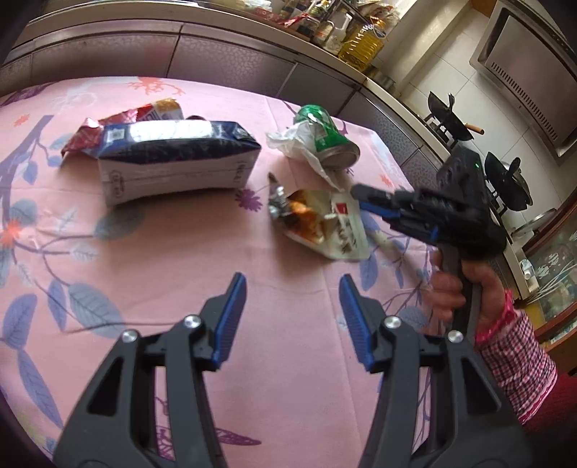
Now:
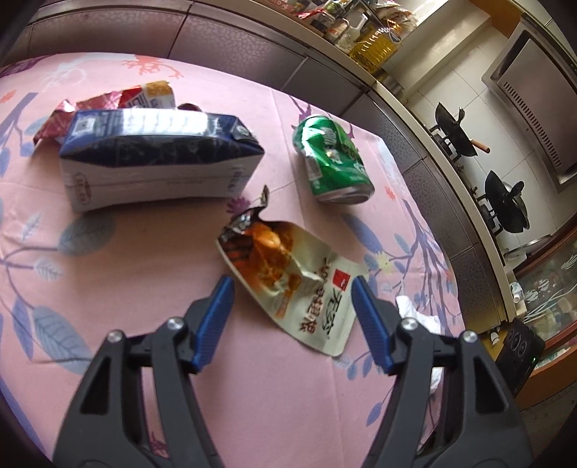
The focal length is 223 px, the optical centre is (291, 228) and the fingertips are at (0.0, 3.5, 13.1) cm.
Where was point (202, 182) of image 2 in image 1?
[213, 175]
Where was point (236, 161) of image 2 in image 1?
[239, 156]
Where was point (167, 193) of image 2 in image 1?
[185, 185]
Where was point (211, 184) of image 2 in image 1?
[221, 176]
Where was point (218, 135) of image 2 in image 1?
[223, 137]
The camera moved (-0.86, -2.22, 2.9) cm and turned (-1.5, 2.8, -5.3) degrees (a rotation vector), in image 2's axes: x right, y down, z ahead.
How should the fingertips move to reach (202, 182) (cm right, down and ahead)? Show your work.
In image 1: (213, 175)
Lens distortion: small
Without the rotation = (213, 175) rotated by (1.5, -2.8, 5.3) degrees = (206, 160)
Parallax in y = 160 - 182 = -22 px
Pixels from centre = 160 - 228 = -68 px
Depth = (focal length * move down - pixels from centre * move ahead) / parallax = (223 * (-2.22) - (-68) * 2.9) / (-22) = (-495.06 - (-197.2)) / (-22) = -297.86 / (-22) = 13.5 cm
Right of the camera ~ -5.9 cm
Down from the camera ~ -3.0 cm
Offset = (right, down, depth) - fingertips = (-5.9, -3.0, 13.5) - (0.0, 3.5, 13.1) = (-5.9, -6.5, 0.4) cm
Between the fingers? no
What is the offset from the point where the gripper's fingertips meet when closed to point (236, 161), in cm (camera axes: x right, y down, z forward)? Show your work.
In image 1: (239, 156)
Lens distortion: too large to triangulate
Depth ~ 12.6 cm
Right of the camera ~ -3.3 cm
Down from the camera ~ -4.0 cm
Offset = (right, down, depth) - fingertips = (-3.3, -4.0, 12.6) - (0.0, 3.5, 13.1) = (-3.3, -7.5, -0.5) cm
Between the fingers? no
